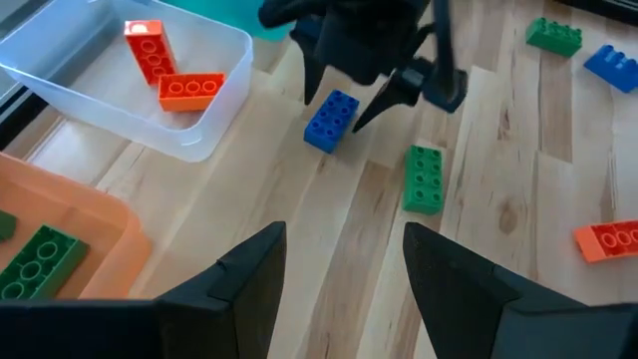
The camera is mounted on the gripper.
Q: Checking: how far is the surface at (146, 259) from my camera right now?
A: 0.262 meters
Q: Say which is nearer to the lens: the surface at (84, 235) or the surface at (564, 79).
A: the surface at (84, 235)
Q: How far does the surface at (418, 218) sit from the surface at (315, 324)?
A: 0.134 meters
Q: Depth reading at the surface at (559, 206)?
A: 0.329 meters
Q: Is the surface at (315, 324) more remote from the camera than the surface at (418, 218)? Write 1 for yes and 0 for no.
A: 0
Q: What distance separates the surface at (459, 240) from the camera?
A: 0.302 meters
